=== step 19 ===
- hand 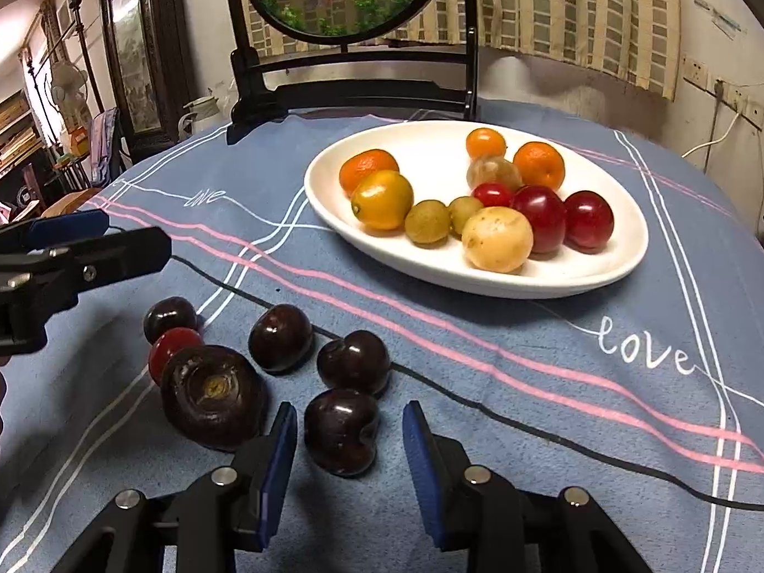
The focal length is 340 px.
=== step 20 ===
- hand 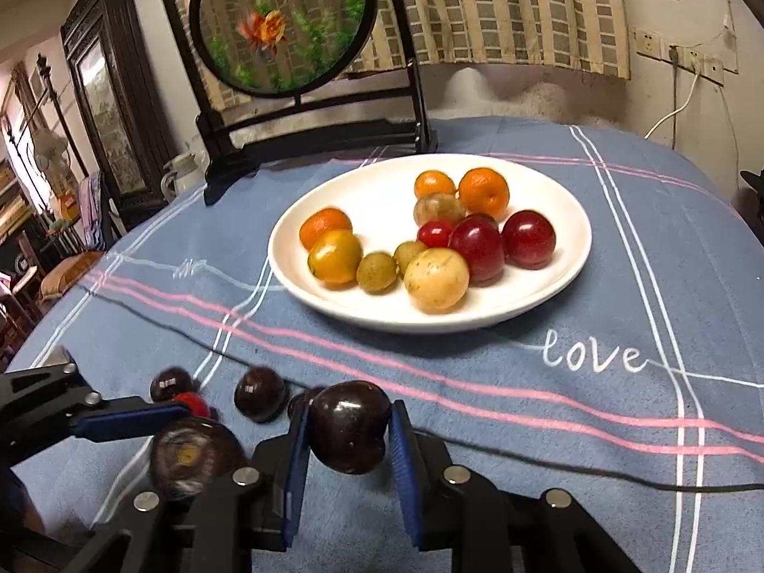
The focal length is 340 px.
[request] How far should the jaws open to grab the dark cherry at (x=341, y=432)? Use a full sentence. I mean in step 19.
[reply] To fit around the dark cherry at (x=341, y=432), the fingers should spread 1.0in.
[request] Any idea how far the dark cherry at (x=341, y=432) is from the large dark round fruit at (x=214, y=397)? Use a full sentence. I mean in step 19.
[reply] The estimated distance from the large dark round fruit at (x=214, y=397) to the dark cherry at (x=341, y=432) is 2.2in.
